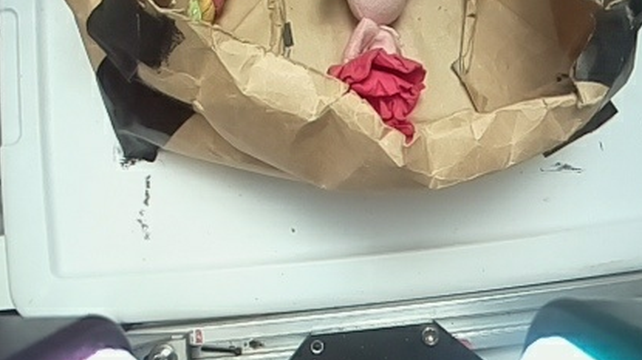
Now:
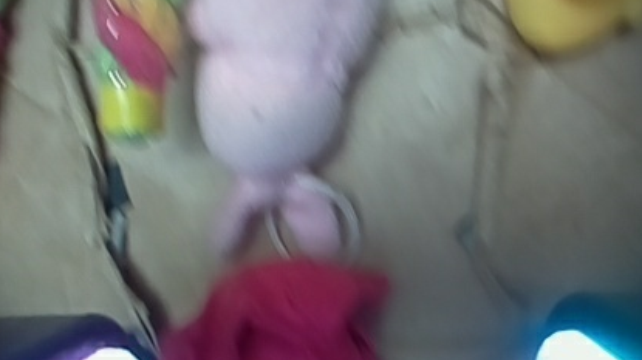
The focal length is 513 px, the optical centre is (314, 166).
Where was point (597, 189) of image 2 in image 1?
[516, 48]
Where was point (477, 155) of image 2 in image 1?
[462, 31]
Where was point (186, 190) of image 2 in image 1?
[323, 40]
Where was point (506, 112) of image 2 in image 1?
[475, 12]
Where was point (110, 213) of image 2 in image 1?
[282, 48]
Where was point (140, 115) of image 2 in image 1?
out of view
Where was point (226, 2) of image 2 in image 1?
out of view
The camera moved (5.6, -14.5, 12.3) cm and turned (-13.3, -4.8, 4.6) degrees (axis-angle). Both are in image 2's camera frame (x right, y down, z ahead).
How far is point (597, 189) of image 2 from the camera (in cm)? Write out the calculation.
In image 1: (516, 48)
Lens distortion: too large to triangulate
Estimated depth ≈ 12.9 cm
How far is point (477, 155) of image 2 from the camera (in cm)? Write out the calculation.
In image 1: (462, 31)
Lens distortion: small
Corrected for the turn = (462, 31) rotated by (13.3, 4.8, -4.6) degrees = (509, -129)
Disparity in y = -129 - 155 = -284 px
Pixels from centre = -129 - 166 = -295 px
Depth = (focal length * move down - pixels from centre * move ahead) / disparity = (513 * (-14.5) - (-295) * 12.3) / (-284) = (-7438.5 - (-3628.5)) / (-284) = -3810 / (-284) = 13.4 cm
